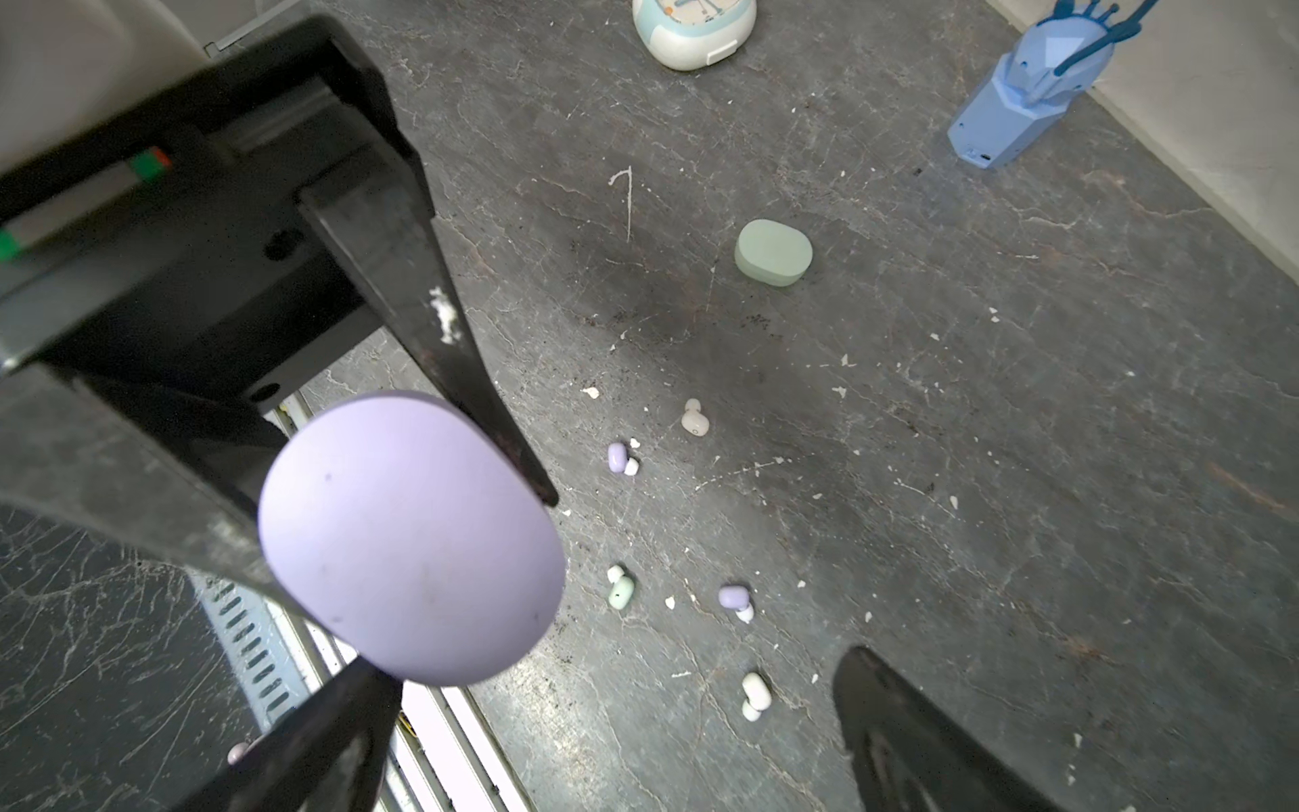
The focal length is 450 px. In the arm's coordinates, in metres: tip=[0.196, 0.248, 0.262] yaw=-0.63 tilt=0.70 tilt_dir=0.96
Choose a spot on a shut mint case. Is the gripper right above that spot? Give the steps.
Shut mint case: at (773, 251)
Spot straight below the gripper: (623, 564)
Gap right in the image: about 0.121 m
Gap up in the image: about 0.223 m
Image right, in the arm's axes = (cos(yaw), sin(yaw)) = (cos(-0.63), sin(-0.63)) = (0.808, -0.589)
Image up, in the arm's axes = (-sin(yaw), cos(yaw)) = (0.589, 0.808)
Move = gap right * image right + gap up * image up = 0.121 * (0.808, -0.589) + 0.223 * (0.589, 0.808) = (0.229, 0.109) m
Goal = tip + move = (0.196, 0.248) + (0.229, 0.109) = (0.425, 0.357) m
Length of the move = sqrt(0.229^2 + 0.109^2) = 0.254 m
Lined up (within 0.02 m)? 0.254 >= 0.02, so no
